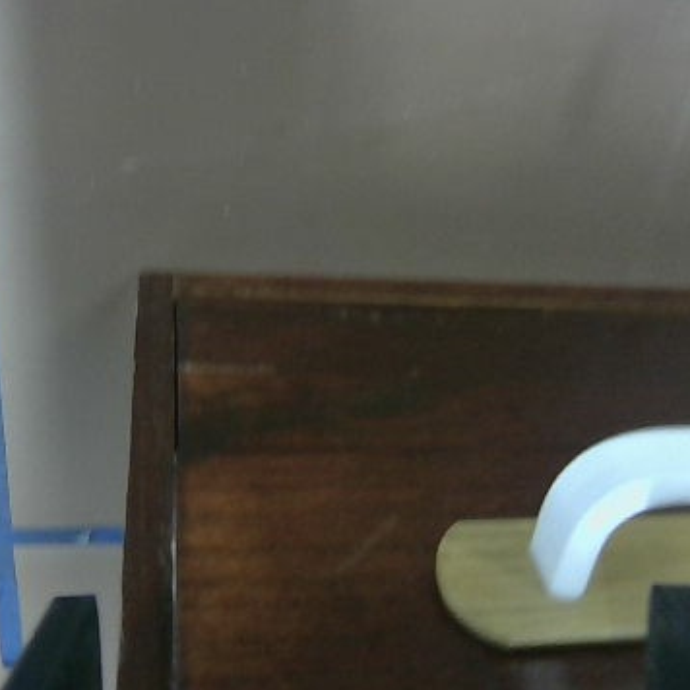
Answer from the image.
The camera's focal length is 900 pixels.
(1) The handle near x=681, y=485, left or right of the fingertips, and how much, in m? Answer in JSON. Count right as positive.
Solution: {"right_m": 0.073}
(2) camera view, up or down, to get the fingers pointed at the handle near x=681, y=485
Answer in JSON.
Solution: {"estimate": "up"}
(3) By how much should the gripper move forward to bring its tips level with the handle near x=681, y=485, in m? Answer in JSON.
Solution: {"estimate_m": 0.042}
